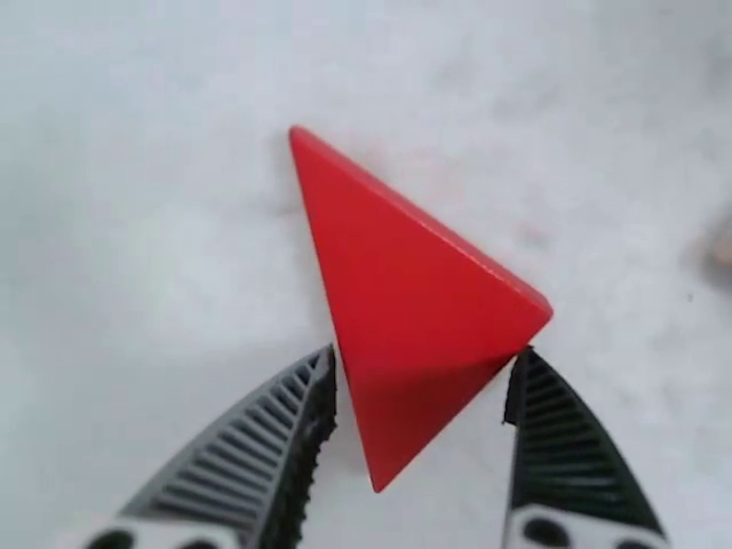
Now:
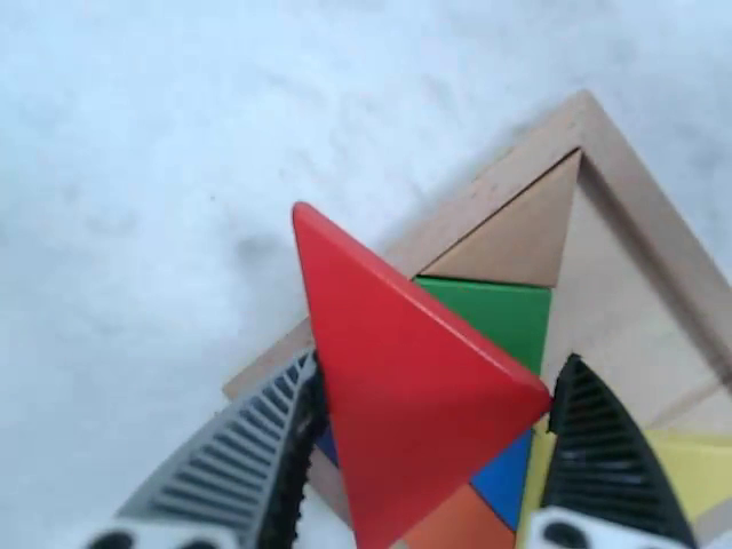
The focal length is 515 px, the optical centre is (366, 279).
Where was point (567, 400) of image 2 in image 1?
on the gripper
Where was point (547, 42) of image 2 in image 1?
out of view
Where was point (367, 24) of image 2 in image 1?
out of view
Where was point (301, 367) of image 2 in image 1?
on the gripper
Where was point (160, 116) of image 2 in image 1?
out of view
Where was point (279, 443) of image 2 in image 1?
on the gripper
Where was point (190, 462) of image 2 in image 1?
on the gripper
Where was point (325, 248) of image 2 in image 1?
moved
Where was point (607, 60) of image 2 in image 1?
out of view
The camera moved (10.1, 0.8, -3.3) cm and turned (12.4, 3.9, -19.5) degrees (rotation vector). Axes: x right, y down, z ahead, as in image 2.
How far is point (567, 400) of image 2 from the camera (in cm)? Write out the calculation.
Same point in image 1: it moves with the camera, so can't triangulate
Estimated depth ≈ 10.4 cm
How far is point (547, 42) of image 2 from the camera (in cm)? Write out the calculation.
Same point in image 1: out of view, so can't triangulate
Estimated depth ≈ 13.3 cm
